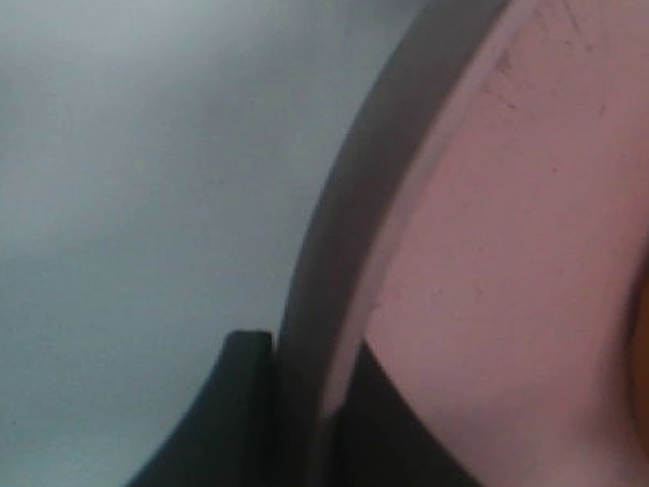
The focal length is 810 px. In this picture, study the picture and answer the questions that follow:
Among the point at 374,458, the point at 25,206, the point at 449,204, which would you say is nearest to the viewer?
the point at 374,458

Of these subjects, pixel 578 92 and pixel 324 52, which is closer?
pixel 578 92

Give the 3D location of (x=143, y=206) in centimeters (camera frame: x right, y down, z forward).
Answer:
(-5.4, -1.1, 23.9)

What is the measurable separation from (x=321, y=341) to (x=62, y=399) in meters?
0.18

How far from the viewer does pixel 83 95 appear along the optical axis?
0.22 m

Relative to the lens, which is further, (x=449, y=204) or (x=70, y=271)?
(x=70, y=271)

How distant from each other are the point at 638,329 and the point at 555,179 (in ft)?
0.14

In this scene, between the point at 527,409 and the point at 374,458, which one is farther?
the point at 527,409

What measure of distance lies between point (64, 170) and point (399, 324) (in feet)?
0.45

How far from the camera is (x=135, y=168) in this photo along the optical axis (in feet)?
0.76

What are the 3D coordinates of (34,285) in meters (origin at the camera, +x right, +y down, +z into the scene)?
(-0.084, 0.012, 0.234)

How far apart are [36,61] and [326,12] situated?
0.279 ft

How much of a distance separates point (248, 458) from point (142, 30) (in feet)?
0.52

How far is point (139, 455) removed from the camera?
276 millimetres

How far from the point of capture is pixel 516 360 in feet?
0.45

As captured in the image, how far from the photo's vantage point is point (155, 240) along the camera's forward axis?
9.66 inches

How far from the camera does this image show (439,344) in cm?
12.6

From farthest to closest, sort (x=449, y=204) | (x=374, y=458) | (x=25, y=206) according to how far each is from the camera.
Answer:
(x=25, y=206)
(x=449, y=204)
(x=374, y=458)

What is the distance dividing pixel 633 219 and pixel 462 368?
0.04 metres

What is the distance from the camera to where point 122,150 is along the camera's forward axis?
229mm

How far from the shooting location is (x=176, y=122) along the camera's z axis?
9.13 inches

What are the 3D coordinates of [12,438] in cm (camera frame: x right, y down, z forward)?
(-9.5, 5.9, 25.0)

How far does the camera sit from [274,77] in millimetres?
239
